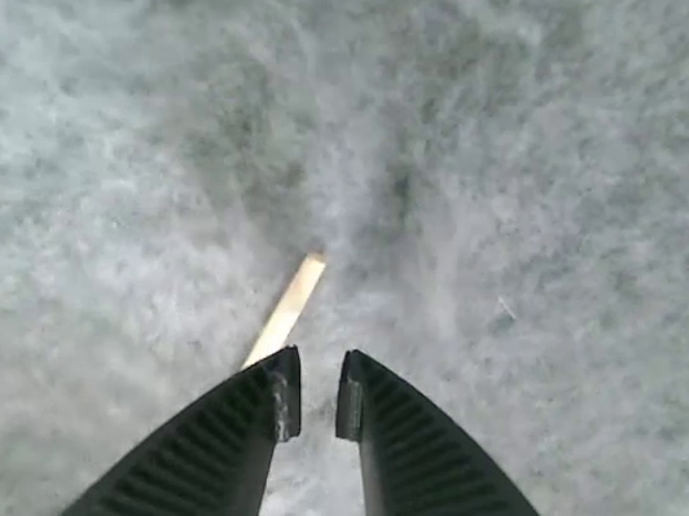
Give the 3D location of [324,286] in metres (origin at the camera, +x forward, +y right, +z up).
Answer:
(0.135, -0.005, -0.007)

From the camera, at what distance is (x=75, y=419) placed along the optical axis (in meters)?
0.155

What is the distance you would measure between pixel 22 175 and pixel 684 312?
15.0cm

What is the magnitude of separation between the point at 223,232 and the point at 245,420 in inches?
1.62

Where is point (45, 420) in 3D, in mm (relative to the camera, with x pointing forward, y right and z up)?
(154, -80, -44)

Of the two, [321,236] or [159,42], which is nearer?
[159,42]

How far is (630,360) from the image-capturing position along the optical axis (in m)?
0.149

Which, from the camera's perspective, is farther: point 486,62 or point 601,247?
point 601,247

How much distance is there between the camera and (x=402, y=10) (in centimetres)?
10.4

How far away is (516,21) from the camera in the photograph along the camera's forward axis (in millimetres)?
106

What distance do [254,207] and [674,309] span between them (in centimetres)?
10.0

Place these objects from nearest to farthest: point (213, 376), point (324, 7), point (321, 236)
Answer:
point (324, 7), point (321, 236), point (213, 376)

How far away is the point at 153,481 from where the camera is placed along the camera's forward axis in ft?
0.302

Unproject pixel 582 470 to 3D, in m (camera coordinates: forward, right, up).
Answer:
(0.171, 0.068, -0.061)

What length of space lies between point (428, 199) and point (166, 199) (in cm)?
5.5

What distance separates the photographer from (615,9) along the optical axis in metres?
0.105

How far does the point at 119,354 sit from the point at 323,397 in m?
0.052

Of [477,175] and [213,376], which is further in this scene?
[213,376]

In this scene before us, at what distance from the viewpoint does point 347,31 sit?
4.15 inches

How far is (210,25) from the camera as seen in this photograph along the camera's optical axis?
0.104 meters

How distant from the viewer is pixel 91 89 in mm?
110

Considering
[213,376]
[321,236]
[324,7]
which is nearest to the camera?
[324,7]

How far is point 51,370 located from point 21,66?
7.6 cm
